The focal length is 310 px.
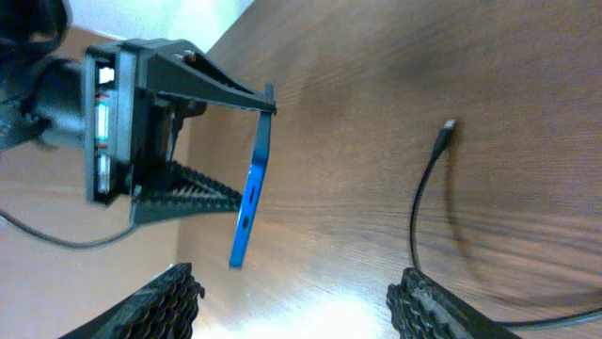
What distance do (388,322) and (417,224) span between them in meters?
0.090

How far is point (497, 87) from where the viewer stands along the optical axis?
0.699 ft

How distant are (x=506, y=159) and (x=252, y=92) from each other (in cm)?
17.4

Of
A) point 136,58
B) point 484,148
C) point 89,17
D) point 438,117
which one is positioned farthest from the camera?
point 89,17

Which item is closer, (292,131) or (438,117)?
(438,117)

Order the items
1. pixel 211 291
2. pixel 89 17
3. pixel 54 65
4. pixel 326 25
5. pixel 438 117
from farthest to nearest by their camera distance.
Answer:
pixel 89 17 > pixel 211 291 > pixel 326 25 > pixel 438 117 > pixel 54 65

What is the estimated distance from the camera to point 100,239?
2.488 ft

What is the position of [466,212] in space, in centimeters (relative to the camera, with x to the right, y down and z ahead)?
(12.2, 3.2, 22.0)

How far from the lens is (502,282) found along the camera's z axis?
0.195 m

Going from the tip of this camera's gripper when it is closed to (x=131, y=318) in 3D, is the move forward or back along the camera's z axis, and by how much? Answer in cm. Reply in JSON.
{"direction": "back", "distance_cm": 3.3}

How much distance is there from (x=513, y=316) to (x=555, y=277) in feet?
0.118

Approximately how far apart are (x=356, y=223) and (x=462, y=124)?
0.136 m

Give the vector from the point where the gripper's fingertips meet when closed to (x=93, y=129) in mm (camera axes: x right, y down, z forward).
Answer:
(-114, -57, 74)

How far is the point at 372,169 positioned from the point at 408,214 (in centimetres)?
5.9

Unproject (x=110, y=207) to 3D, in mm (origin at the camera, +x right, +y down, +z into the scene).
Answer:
(-479, 100, 773)

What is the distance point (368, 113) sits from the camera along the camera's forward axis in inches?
12.32

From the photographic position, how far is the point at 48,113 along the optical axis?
173 mm

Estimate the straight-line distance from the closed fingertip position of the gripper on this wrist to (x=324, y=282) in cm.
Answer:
25.9

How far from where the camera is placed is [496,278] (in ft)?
0.652

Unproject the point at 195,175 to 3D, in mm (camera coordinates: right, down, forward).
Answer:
(-82, 6, 242)

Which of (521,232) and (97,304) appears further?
(97,304)

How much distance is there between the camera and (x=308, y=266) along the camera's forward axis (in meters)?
0.363

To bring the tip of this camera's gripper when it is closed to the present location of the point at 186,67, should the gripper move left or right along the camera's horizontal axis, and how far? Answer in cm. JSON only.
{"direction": "left", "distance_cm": 6.1}

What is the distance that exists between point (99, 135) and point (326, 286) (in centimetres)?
26.1

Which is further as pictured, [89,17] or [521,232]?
[89,17]

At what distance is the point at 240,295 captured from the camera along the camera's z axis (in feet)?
1.652

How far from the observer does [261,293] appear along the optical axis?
0.446 meters
